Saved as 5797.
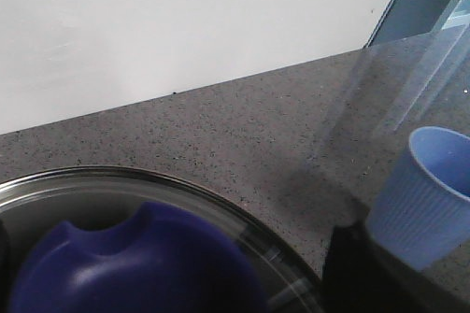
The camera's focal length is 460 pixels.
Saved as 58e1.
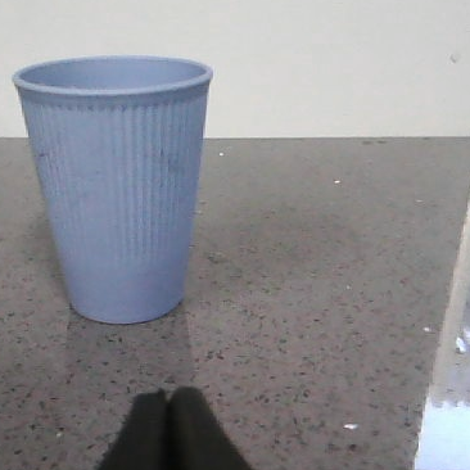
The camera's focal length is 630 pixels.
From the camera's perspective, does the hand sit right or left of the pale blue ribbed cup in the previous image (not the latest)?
left

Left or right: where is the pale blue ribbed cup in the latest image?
left

